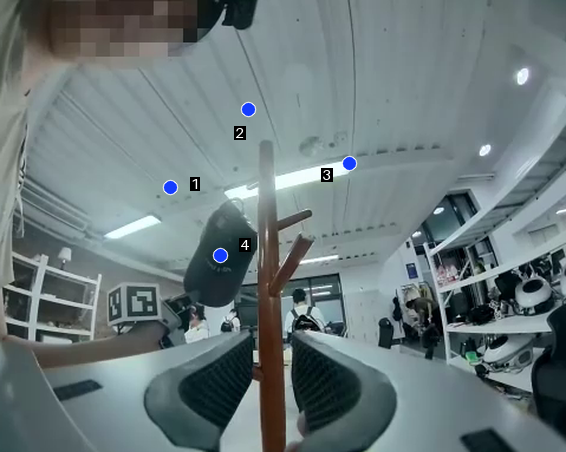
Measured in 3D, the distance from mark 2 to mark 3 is 0.94 m.
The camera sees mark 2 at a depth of 1.34 m.
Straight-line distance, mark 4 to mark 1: 2.05 m.
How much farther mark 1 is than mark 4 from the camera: 1.54 m.
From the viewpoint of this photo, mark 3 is 1.45 m away.
